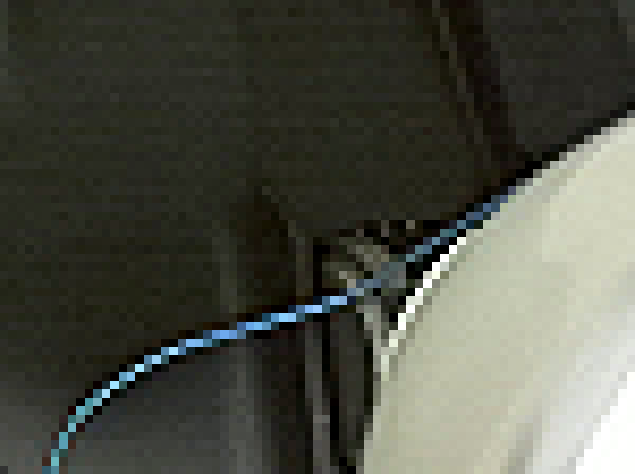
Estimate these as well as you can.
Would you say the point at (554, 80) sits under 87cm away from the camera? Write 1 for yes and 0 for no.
1
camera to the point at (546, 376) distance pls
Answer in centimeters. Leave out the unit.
15
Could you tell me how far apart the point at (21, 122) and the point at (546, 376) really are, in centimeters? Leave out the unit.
34
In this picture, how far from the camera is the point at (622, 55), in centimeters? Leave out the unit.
61
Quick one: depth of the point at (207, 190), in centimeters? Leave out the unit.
44
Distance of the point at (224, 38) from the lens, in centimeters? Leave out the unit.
46
